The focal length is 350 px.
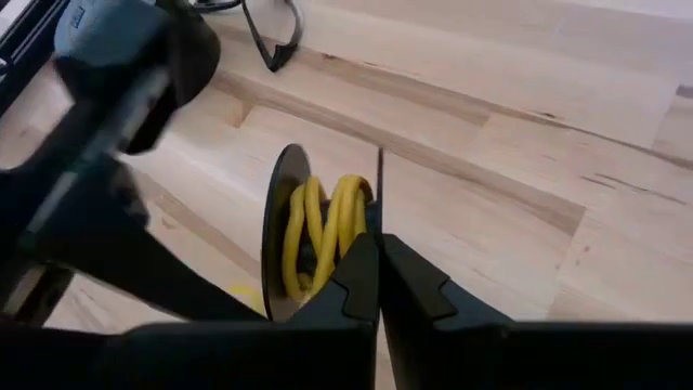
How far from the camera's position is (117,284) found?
9.0 cm

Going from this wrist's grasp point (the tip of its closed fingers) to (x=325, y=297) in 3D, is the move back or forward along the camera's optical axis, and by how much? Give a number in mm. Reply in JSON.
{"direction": "back", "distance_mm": 43}

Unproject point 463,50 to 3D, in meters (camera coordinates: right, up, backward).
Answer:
(0.084, 0.100, -0.247)

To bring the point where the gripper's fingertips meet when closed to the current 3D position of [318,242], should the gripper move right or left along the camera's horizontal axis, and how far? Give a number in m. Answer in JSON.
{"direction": "left", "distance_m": 0.019}

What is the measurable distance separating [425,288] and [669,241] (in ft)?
0.586

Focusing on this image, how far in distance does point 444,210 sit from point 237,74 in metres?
0.217

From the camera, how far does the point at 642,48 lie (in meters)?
0.209

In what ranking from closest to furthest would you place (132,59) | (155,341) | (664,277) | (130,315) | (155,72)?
(155,341) → (132,59) → (155,72) → (664,277) → (130,315)

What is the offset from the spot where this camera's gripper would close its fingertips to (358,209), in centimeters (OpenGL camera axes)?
(-0.6, 1.3, -0.8)

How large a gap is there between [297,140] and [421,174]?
0.099 m

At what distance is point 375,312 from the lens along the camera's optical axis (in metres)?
0.062

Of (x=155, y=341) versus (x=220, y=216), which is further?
(x=220, y=216)

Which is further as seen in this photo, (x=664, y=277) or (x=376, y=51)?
(x=376, y=51)

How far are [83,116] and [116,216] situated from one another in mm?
38

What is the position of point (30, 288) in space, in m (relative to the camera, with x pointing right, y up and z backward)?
(-0.087, -0.027, -0.097)

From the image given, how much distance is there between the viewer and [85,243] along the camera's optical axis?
86 mm

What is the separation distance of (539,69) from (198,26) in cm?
27.2

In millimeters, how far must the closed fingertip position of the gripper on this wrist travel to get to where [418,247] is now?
108

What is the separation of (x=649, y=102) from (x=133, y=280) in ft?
0.860

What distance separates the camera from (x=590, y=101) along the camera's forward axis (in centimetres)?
20.8

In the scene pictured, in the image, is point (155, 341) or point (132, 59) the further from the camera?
point (132, 59)

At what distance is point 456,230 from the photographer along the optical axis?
0.207 m

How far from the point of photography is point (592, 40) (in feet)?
0.720

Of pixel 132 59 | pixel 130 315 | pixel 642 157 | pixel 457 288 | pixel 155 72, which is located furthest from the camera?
pixel 130 315

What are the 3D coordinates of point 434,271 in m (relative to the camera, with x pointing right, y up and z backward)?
(0.020, -0.017, -0.078)

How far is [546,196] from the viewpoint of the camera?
0.197 m

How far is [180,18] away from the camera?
0.280 meters
